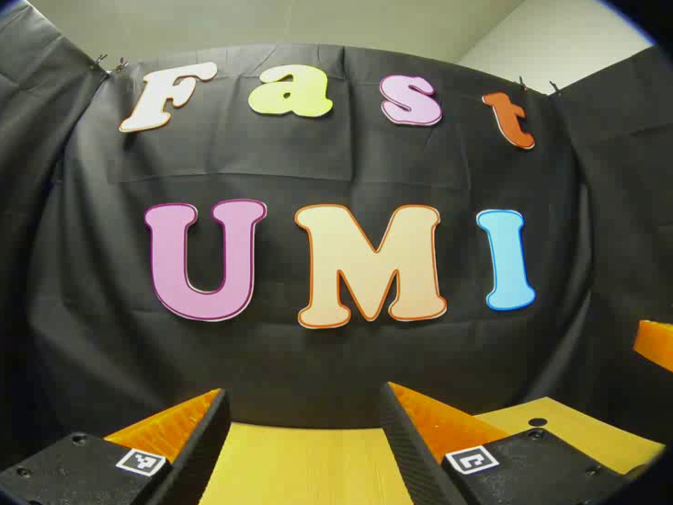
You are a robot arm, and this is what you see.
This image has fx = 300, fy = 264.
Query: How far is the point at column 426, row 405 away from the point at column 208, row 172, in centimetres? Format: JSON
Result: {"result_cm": 74.2}
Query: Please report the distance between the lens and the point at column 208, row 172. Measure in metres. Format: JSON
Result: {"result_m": 0.678}
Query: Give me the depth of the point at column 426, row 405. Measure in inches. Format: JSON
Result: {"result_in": 4.7}
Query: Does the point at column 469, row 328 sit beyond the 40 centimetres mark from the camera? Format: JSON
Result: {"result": true}
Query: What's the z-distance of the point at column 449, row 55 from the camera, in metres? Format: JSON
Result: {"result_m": 1.280}
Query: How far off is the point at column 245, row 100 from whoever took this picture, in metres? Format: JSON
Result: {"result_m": 0.747}
